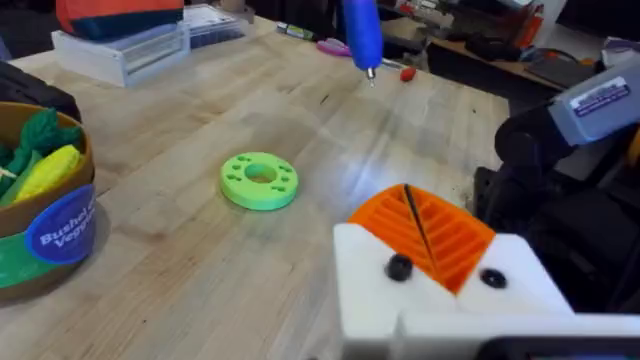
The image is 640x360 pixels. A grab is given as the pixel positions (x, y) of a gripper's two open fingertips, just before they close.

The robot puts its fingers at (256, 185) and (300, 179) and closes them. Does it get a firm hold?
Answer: Yes

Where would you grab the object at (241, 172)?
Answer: [[229, 205], [300, 187]]

